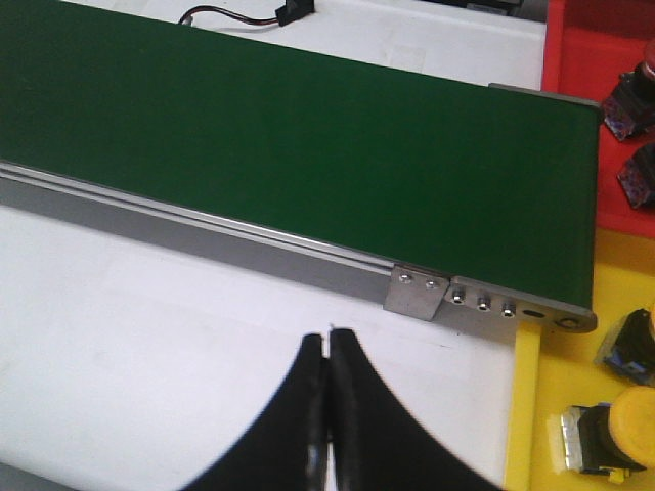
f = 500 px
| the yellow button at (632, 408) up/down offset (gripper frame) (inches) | down: 3.7 |
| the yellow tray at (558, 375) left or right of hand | right |
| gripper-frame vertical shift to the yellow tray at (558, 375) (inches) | down: 5.1 |
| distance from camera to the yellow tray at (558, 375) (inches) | 12.9 |
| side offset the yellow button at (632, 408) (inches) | right: 5.7 |
